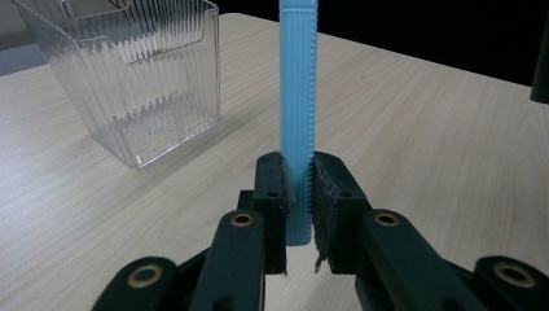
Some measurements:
- Which has the lower depth value, point [200, 103] or point [84, 188]?
(a) point [200, 103]
(b) point [84, 188]
- b
- I need to know which of point [253, 223] and point [387, 150] is farther from the camera.
(a) point [387, 150]
(b) point [253, 223]
- a
- Guess how far point [200, 226] is from the lens.
(a) 0.276 m
(b) 0.189 m
(c) 0.089 m
(d) 0.130 m
- b
- In this picture, how far from the camera is point [434, 174]?
(a) 0.037 m
(b) 0.130 m
(c) 0.242 m
(d) 0.070 m
- c
- For this image, determine the depth of point [469, 184].
(a) 0.234 m
(b) 0.153 m
- a
- How far apart, point to point, are point [200, 103] and point [434, 174]?
(a) 0.404 m
(b) 0.214 m
- b
